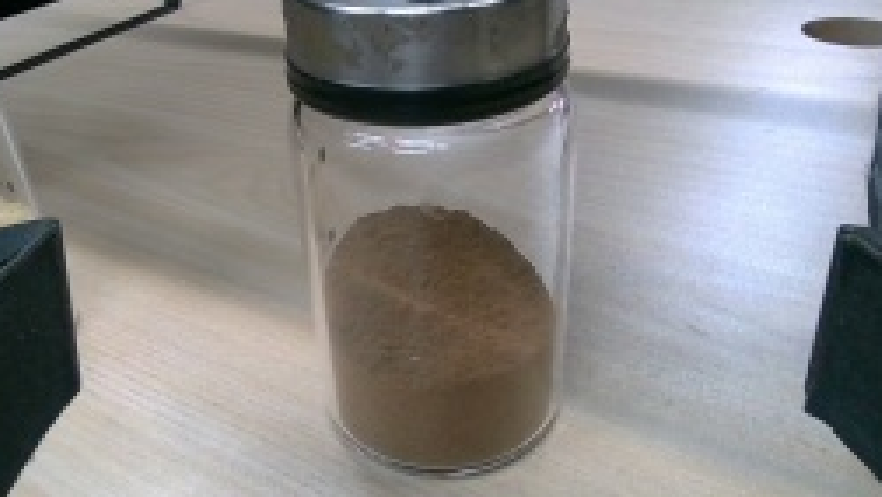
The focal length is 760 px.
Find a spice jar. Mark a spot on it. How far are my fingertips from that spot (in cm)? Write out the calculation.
Where the fingertips would meet: at (426, 237), depth ≈ 11.2 cm
Spice jar: at (425, 26), depth ≈ 12.6 cm
Ahead = object depth - fingertip depth = 12.6 - 11.2 = 1.4 cm
Right of the fingertips ≈ 0.1 cm
Down from the fingertips ≈ -3.4 cm
Straight-line distance = √(ahead² + right² + down²) = √(1.4² + 0.1² + (-3.4)²) = 3.7 cm
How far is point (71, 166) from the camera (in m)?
0.338
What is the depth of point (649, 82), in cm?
36.5
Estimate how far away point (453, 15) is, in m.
0.125
